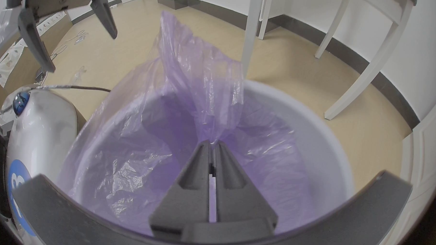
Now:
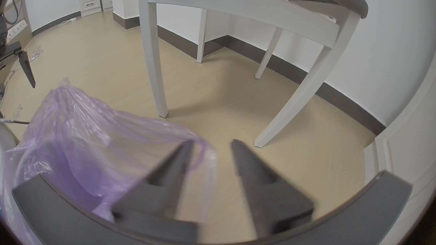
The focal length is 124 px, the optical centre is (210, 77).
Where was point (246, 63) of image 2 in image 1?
[304, 43]
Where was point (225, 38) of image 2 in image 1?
[281, 17]
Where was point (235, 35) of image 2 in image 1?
[292, 15]
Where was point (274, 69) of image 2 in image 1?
[330, 50]
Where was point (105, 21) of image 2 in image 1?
[150, 5]
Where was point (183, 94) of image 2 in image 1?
[254, 67]
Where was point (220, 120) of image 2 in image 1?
[293, 92]
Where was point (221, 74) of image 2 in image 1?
[284, 51]
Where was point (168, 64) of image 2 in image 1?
[231, 39]
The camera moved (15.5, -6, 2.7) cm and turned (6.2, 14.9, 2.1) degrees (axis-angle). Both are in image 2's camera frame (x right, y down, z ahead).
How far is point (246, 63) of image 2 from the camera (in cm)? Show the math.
Same point in image 1: (304, 43)
Lens distortion: too large to triangulate
Depth by eye ≈ 73.9 cm
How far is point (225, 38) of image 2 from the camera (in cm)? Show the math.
Same point in image 1: (281, 17)
Lens distortion: too large to triangulate
Depth by eye ≈ 82.5 cm
